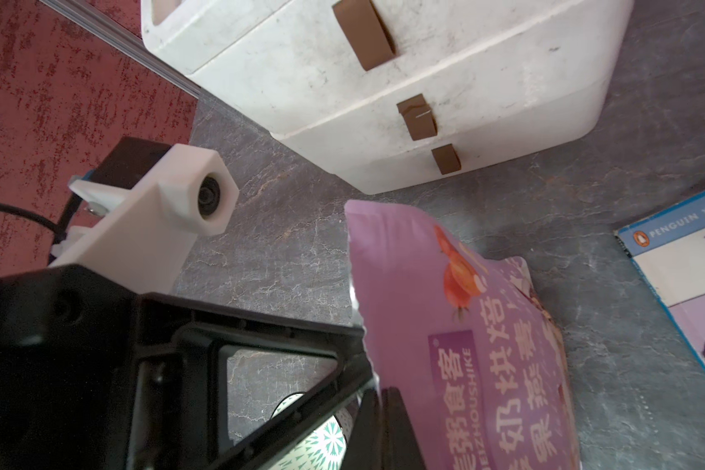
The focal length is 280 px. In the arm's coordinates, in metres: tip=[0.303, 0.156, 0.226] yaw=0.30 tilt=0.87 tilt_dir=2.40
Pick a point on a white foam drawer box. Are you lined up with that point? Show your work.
White foam drawer box: at (373, 65)
Where the gripper would land if lowered straight down: (492, 353)
Offset right in the image ≈ -0.021 m
Offset up in the image ≈ 0.165 m
Image right, in the arm's axes = (cos(yaw), sin(yaw)) = (cos(0.30), sin(0.30)) = (0.955, 0.296)
Image up, in the arm's axes = (-sin(yaw), cos(yaw)) = (-0.296, 0.955)
Move = offset right * image right + offset up * image up = -0.021 * (0.955, 0.296) + 0.165 * (-0.296, 0.955) = (-0.069, 0.151) m
New position = tip + move = (0.303, 0.156) + (-0.069, 0.151) = (0.234, 0.307) m
Distance to move = sqrt((-0.069)^2 + 0.151^2) = 0.166 m
Lined up (within 0.02 m)? 0.166 >= 0.02, so no
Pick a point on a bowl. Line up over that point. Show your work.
Bowl: at (312, 455)
Where the gripper would land if lowered straight down: (492, 353)
Offset right in the image ≈ -0.208 m
Offset up in the image ≈ -0.118 m
Image right, in the arm's axes = (cos(yaw), sin(yaw)) = (cos(0.30), sin(0.30)) = (0.955, 0.296)
Image up, in the arm's axes = (-sin(yaw), cos(yaw)) = (-0.296, 0.955)
Move = offset right * image right + offset up * image up = -0.208 * (0.955, 0.296) + (-0.118) * (-0.296, 0.955) = (-0.164, -0.174) m
New position = tip + move = (0.303, 0.156) + (-0.164, -0.174) = (0.139, -0.018) m
Distance to move = sqrt((-0.164)^2 + (-0.174)^2) = 0.239 m
Already lined up (within 0.02 m)? 0.239 >= 0.02, so no
